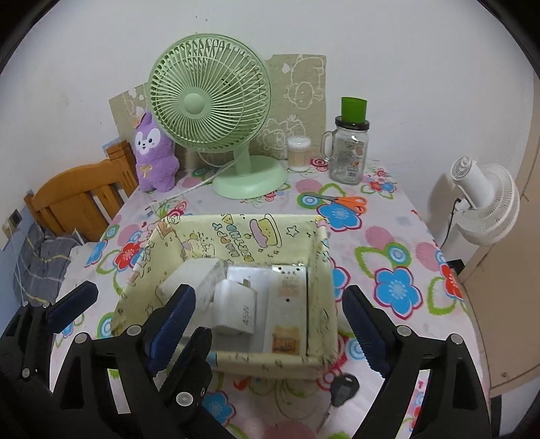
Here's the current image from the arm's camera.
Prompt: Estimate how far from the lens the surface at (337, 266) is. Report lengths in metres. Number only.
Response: 0.284

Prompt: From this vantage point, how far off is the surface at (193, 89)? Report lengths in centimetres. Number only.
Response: 23.4

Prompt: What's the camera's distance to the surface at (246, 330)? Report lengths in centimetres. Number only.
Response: 20.5

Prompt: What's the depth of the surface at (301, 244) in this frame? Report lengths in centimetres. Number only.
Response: 24.2

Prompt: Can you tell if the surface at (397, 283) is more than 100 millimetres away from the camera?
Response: Yes

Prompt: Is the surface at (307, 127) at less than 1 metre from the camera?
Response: Yes

